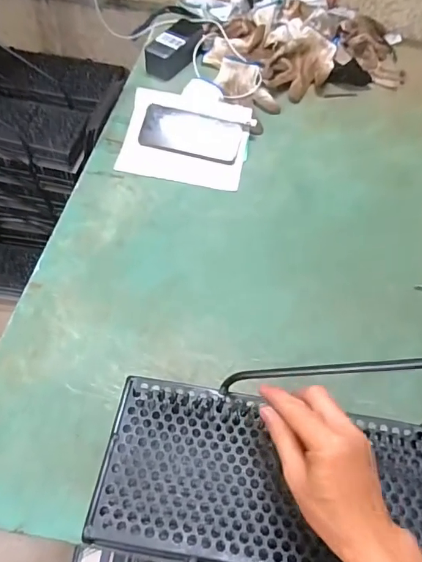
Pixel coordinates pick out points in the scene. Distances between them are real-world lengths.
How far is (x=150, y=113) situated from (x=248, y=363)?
0.470 metres

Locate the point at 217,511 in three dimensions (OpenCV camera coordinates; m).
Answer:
(0.005, 0.197, 0.385)

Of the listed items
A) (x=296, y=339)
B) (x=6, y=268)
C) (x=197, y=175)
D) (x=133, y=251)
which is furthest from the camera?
(x=6, y=268)

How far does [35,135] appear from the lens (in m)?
1.009

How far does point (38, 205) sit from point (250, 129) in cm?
66.3

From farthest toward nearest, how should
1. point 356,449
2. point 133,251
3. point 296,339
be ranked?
1. point 133,251
2. point 296,339
3. point 356,449

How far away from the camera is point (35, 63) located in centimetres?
112.2

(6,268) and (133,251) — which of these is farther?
(6,268)

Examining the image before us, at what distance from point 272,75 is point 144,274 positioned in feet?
1.681

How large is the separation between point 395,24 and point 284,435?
1024 millimetres

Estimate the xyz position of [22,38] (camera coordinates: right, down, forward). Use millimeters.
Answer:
(-506, -654, 1213)

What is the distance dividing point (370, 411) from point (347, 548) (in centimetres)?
22.3

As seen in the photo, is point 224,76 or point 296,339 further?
point 224,76

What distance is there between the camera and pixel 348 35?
3.092ft

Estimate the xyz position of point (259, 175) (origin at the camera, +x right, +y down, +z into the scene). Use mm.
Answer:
(78, -172, 737)

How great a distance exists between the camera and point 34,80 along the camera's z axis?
113.1 cm

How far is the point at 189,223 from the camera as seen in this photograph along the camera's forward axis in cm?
66.3

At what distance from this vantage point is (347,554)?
0.316 meters

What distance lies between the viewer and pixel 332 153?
77.2 centimetres

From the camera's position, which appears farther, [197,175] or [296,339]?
[197,175]

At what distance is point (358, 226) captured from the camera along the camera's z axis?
26.87 inches

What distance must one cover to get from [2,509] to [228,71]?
0.782 metres

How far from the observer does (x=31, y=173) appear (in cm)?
112.3
